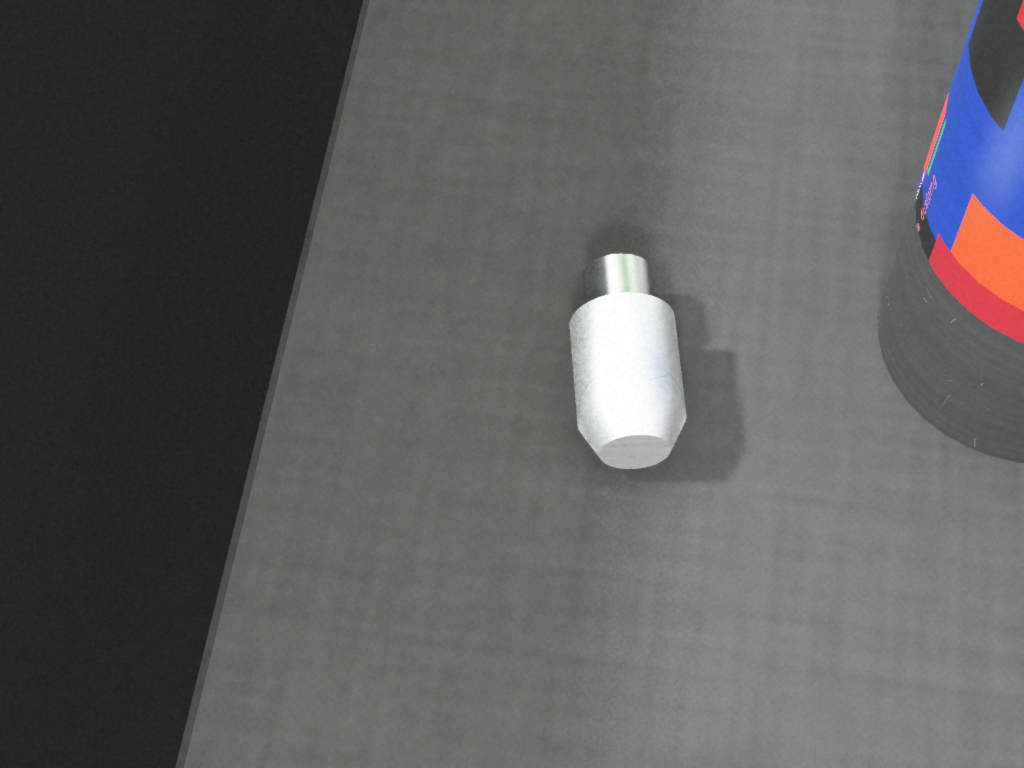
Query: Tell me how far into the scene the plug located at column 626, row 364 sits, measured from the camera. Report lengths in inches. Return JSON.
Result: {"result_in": 13.3}
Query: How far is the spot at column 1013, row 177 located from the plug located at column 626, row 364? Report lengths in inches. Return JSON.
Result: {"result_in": 3.3}
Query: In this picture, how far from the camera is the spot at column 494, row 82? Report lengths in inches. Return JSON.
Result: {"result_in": 15.8}
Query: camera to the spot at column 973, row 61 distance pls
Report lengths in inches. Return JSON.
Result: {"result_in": 11.4}
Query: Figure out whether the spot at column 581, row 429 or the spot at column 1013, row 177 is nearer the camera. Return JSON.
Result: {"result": "spot at column 1013, row 177"}
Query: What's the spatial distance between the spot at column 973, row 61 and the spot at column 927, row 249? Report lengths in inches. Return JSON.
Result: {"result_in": 1.8}
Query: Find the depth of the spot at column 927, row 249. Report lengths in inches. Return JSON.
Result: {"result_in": 12.8}
